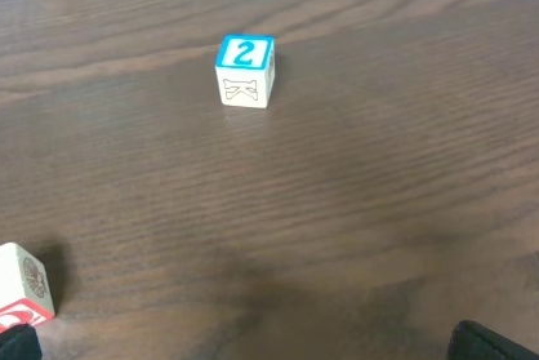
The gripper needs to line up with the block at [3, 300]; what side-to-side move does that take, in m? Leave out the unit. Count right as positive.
-0.101

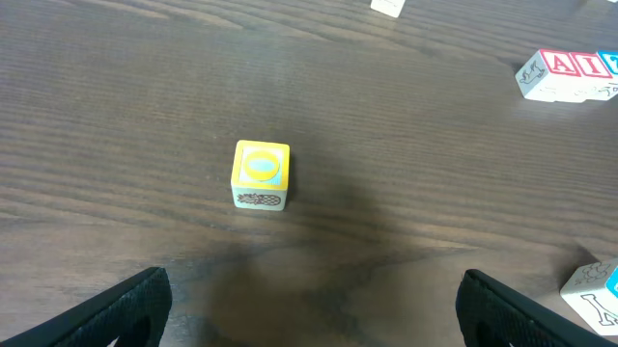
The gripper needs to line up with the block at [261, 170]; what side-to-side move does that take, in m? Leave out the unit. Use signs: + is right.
-0.027

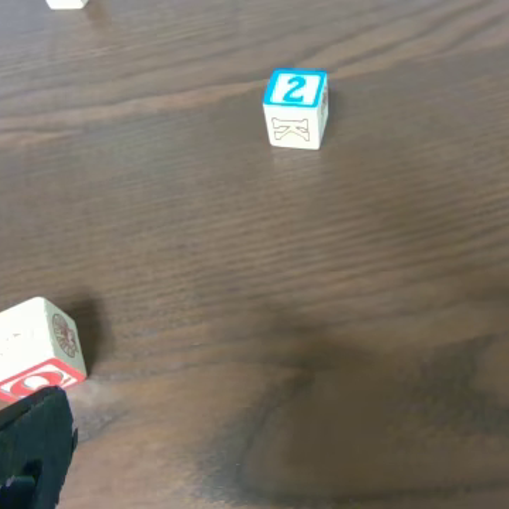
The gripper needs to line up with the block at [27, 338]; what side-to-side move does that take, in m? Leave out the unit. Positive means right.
-0.105

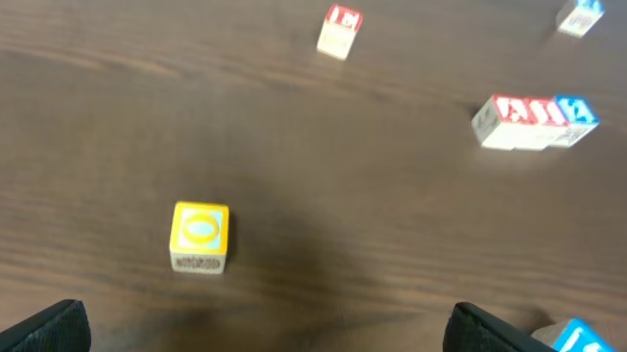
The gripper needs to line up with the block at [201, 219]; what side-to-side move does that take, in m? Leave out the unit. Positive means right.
-0.034

